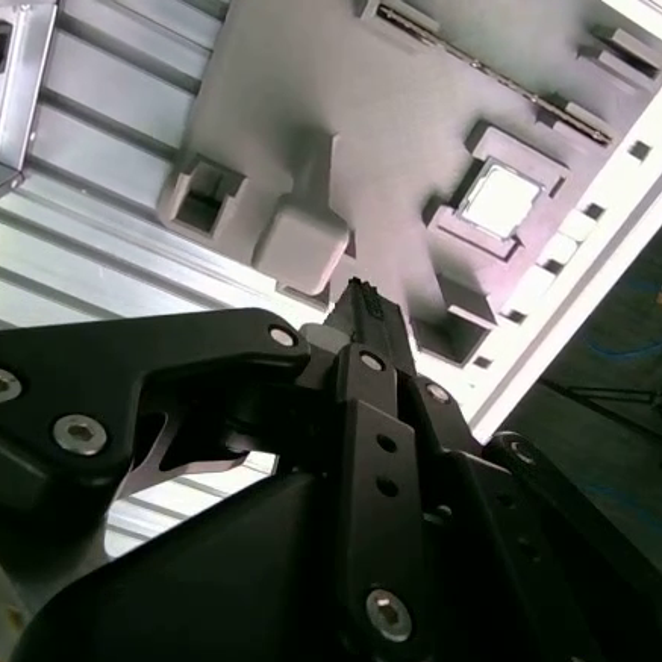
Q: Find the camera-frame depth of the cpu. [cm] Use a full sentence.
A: From the viewpoint of this photo, the cpu is 33.5 centimetres away.
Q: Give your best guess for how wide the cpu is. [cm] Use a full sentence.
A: The cpu has a width of 3.5 centimetres.
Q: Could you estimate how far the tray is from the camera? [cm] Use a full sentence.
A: From where the picture was taken, the tray is about 31.9 centimetres away.
